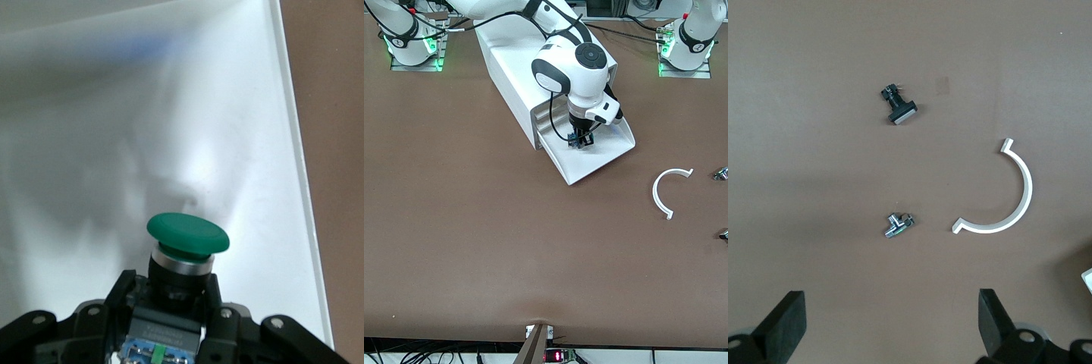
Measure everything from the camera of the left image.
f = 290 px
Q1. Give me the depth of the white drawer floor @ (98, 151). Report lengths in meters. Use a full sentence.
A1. The distance between the lens and the white drawer floor @ (98, 151) is 0.224 m.

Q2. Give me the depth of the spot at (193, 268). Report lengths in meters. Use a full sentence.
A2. The estimated depth of the spot at (193, 268) from the camera is 0.134 m.

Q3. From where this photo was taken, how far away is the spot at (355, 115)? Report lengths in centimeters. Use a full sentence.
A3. The z-distance from the camera to the spot at (355, 115) is 25.8 cm.

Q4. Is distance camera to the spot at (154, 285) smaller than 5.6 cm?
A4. no

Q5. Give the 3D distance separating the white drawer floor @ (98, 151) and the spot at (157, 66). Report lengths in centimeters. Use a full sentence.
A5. Measured point to point, the white drawer floor @ (98, 151) and the spot at (157, 66) are 7.8 cm apart.

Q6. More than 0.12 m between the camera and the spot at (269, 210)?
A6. yes

